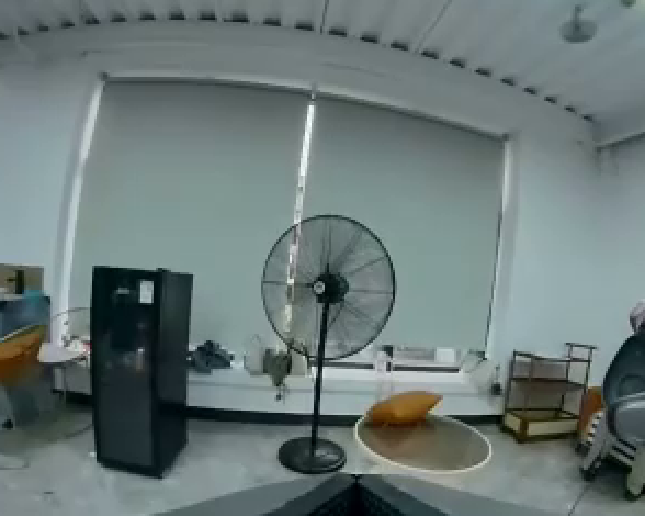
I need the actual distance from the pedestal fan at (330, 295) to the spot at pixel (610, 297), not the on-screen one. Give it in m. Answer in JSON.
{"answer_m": 2.77}
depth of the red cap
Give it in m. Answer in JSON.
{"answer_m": null}
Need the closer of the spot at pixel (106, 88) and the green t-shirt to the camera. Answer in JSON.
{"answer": null}
